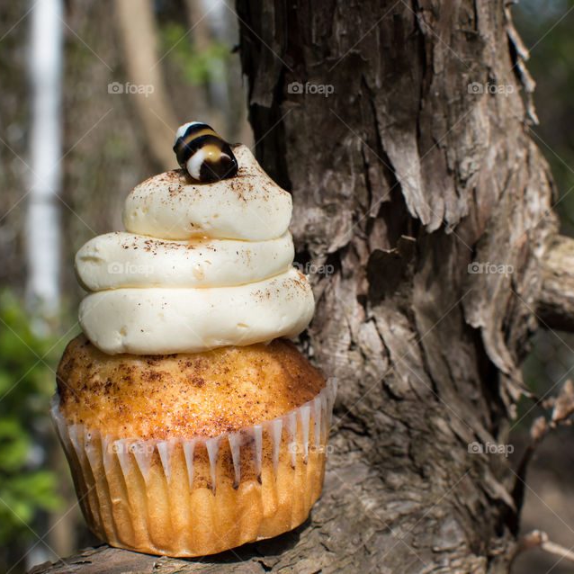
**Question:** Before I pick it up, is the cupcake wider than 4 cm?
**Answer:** yes

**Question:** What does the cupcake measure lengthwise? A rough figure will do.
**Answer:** Estimated 10 cm.

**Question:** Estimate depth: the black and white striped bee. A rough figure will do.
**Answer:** I'd say 19 cm.

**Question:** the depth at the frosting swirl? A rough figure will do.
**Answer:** The camera is 19 cm from the frosting swirl.

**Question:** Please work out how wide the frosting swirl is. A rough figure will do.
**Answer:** roughly 5 cm

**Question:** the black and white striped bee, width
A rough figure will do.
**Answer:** Roughly 1 cm.

